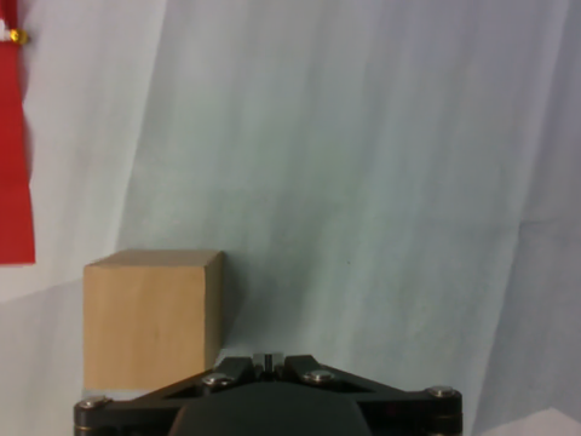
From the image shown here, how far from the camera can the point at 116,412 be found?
0.11 m

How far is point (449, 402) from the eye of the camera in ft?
0.40

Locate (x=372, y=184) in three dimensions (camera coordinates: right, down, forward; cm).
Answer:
(4.7, -1.9, 31.5)

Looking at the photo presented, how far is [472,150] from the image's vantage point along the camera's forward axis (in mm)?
314

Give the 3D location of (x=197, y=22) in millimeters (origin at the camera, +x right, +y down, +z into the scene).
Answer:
(-52, -110, 308)

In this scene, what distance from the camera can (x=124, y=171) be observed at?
31.2 centimetres

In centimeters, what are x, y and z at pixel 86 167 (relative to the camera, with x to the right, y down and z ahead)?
(-11.7, -2.9, 31.1)

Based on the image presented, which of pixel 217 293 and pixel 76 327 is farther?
pixel 76 327

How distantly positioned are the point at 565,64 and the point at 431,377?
19.4 centimetres

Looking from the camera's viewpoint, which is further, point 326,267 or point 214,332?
point 326,267

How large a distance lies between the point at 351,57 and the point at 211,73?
0.263 ft

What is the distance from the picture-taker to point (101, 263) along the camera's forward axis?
264mm

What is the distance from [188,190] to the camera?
0.31 metres

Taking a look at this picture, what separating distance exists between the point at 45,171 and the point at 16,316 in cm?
8.6

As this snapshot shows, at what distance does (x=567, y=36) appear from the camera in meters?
0.31

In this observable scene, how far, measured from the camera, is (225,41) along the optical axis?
30.9 cm

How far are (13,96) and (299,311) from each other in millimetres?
204

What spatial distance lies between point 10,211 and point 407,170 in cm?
22.9

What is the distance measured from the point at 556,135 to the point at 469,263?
3.44 inches

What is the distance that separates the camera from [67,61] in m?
0.31

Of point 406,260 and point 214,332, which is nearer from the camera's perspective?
point 214,332
